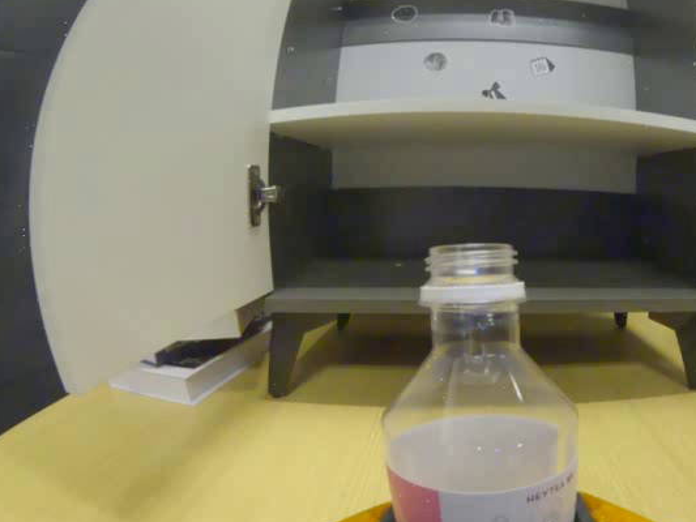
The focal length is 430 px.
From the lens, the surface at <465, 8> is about 58.3cm away.
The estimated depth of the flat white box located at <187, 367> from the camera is 49.1cm.
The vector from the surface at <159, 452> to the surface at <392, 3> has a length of 80.6cm.
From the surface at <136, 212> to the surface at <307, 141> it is 30.9cm.
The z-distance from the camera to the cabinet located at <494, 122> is 37.9cm.
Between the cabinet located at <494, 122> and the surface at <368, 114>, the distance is 12.6cm.
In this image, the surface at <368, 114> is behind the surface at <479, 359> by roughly 26.2cm.
